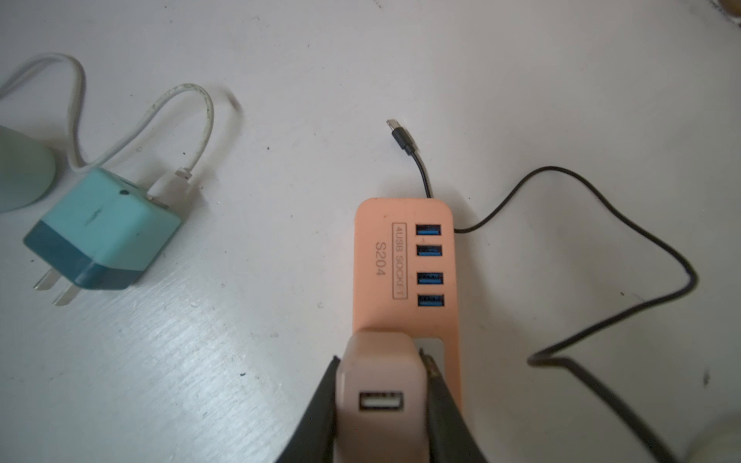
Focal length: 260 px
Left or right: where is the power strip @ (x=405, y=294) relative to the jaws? right
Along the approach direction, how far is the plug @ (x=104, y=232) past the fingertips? 4.6 cm
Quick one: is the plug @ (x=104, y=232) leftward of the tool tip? yes
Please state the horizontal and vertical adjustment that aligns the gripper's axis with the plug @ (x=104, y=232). 13.1 cm left, then 3.0 cm up
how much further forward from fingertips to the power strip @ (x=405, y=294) 3.2 cm
